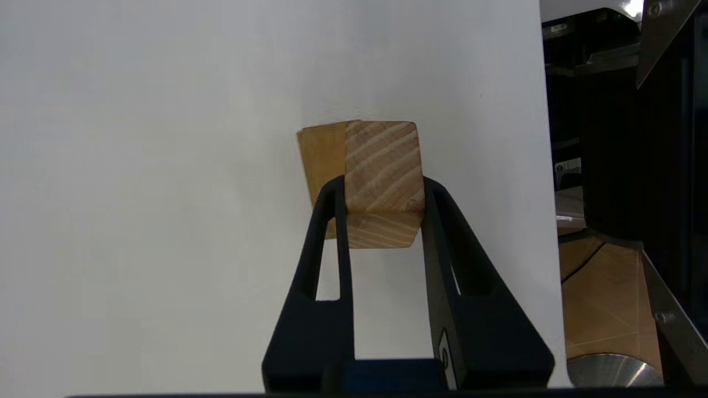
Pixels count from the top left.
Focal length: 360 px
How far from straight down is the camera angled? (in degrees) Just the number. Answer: 14
